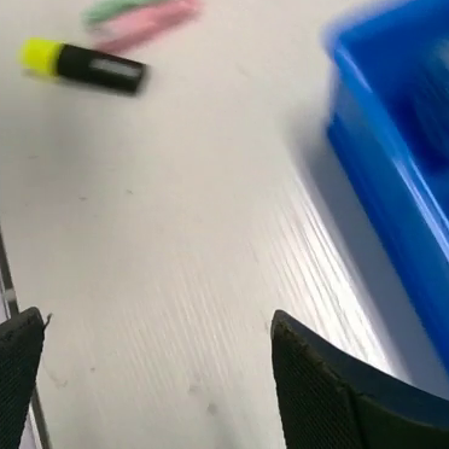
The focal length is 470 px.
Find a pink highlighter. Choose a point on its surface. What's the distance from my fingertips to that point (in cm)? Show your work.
Where the fingertips would meet: pixel (155, 321), depth ≈ 14.9 cm
Pink highlighter: pixel (124, 31), depth ≈ 36.4 cm
Forward = object depth - fingertip depth = 36.4 - 14.9 = 21.5 cm
Right of the fingertips ≈ -3.3 cm
Down from the fingertips ≈ -20.0 cm
Straight-line distance = √(forward² + right² + down²) = √(21.5² + (-3.3)² + (-20.0)²) = 29.5 cm
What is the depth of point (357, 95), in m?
0.23
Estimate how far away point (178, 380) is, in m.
0.29
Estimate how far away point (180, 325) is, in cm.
30.0
